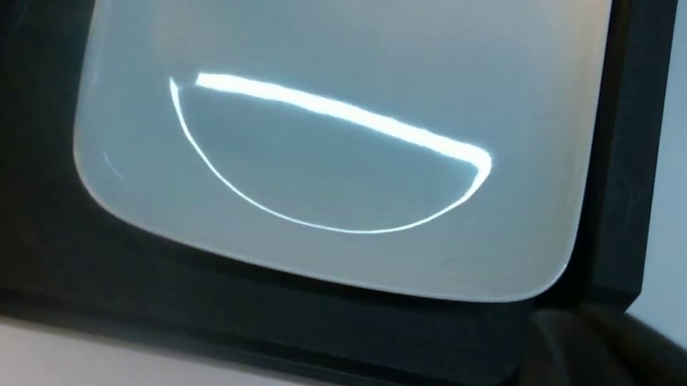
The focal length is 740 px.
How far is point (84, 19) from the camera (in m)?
0.35
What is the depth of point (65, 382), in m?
0.33
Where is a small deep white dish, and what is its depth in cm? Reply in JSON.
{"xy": [348, 32], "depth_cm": 36.5}
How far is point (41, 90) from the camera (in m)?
0.34
